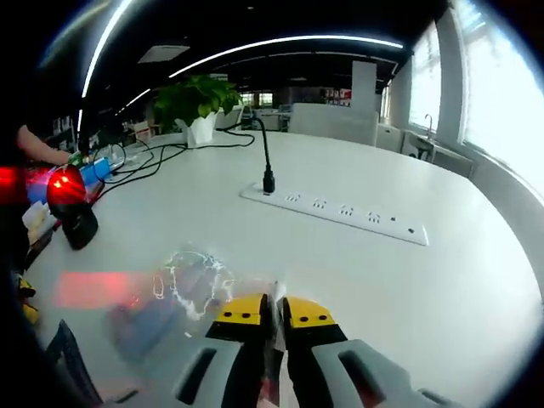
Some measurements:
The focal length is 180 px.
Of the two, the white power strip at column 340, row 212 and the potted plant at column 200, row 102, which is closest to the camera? The white power strip.
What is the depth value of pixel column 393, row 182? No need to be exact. ~35 cm.
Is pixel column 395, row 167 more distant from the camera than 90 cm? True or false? False.
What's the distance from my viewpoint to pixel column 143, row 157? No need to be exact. ~58 cm.
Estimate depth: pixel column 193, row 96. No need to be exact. ~49 cm.
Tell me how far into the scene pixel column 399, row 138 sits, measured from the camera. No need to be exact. ~202 cm.
